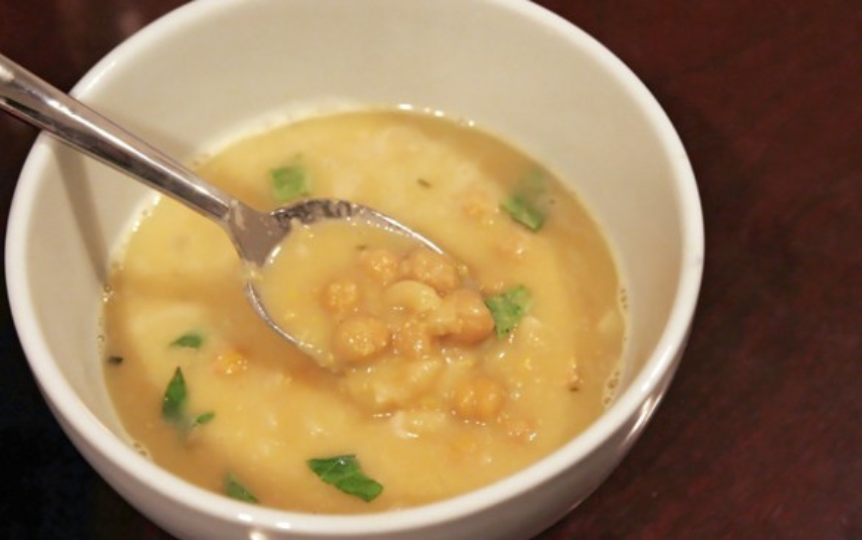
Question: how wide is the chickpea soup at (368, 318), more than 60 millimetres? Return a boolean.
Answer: true

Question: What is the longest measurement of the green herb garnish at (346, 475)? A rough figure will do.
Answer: 16 millimetres

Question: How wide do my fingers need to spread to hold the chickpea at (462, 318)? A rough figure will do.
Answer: 12 millimetres

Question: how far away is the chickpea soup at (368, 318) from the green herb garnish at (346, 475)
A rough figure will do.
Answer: 38 millimetres

